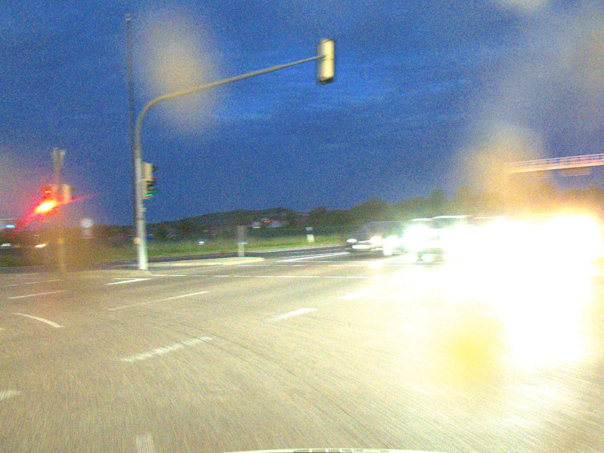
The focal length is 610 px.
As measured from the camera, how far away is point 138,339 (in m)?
8.50

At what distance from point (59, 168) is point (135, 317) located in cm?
1166

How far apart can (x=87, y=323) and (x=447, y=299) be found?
21.6 feet

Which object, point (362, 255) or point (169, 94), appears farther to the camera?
point (362, 255)

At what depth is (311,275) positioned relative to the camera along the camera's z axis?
17.9 metres

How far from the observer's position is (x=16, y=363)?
23.9 ft

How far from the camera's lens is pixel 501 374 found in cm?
601

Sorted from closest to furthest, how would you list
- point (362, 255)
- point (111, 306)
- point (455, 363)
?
point (455, 363)
point (111, 306)
point (362, 255)

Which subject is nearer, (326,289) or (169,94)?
(326,289)

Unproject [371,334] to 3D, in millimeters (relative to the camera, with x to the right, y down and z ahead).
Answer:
(963, 1420, 8440)

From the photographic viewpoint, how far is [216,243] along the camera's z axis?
3642cm

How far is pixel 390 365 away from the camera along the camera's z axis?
653 cm

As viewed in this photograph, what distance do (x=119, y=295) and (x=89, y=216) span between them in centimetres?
2477

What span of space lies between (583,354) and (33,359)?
6.45 meters

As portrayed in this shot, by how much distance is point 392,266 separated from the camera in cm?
2024

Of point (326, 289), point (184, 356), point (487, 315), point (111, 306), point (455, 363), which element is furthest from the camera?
point (326, 289)

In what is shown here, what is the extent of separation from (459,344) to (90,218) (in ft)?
108

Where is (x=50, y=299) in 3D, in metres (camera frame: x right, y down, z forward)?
(-5.59, 1.54, 13.62)

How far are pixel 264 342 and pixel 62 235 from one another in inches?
578

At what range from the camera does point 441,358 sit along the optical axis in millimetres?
6859

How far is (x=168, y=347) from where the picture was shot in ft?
26.0

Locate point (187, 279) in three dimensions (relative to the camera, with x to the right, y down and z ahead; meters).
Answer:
(-3.26, 1.44, 17.45)

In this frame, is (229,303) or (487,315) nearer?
(487,315)
